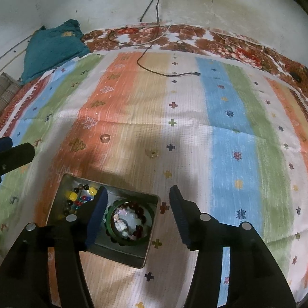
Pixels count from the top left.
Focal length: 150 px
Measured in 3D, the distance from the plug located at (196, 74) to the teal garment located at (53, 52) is 71.5 cm.
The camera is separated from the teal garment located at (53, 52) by 48.7 cm.
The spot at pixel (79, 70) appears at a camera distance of 45.6 cm.
